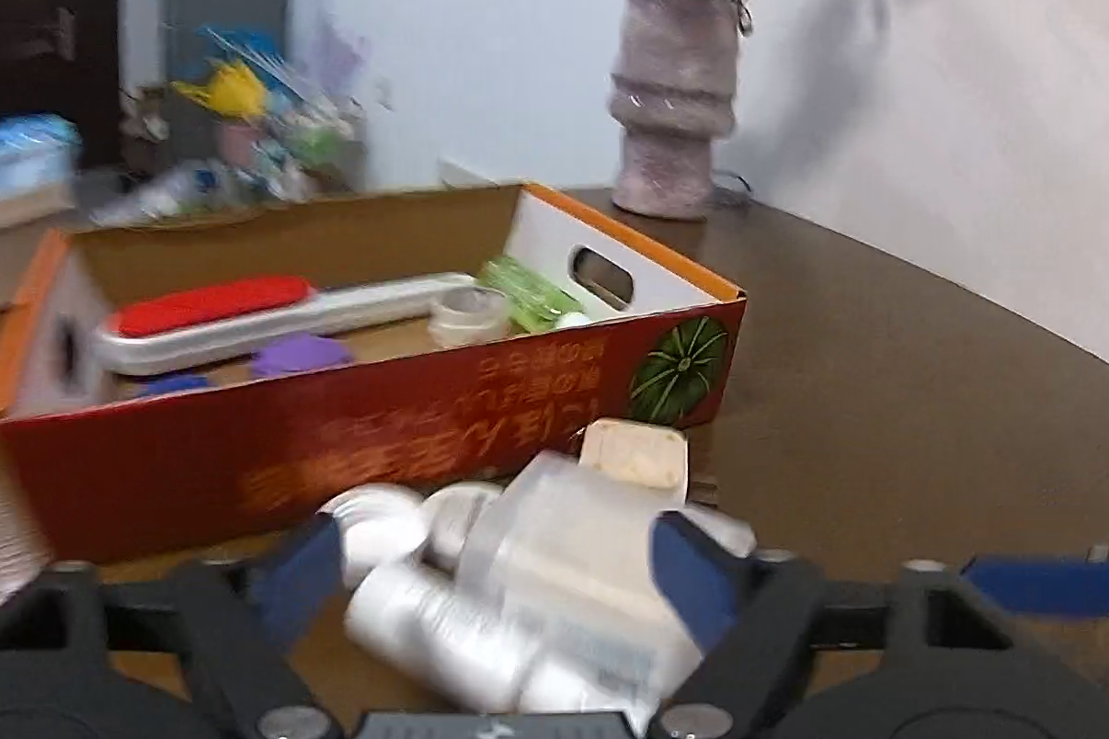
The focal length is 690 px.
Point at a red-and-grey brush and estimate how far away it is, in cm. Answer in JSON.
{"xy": [245, 318], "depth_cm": 36.5}
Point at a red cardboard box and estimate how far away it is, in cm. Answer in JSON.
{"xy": [355, 442], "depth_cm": 25.0}
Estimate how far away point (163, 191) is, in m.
2.483
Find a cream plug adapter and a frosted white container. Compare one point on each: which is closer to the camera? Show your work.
Cream plug adapter: pixel (635, 451), depth ≈ 26.7 cm
Frosted white container: pixel (576, 552), depth ≈ 20.6 cm
Depths: 20.6 < 26.7
Answer: frosted white container
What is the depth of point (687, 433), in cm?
34.2
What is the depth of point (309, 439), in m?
0.240
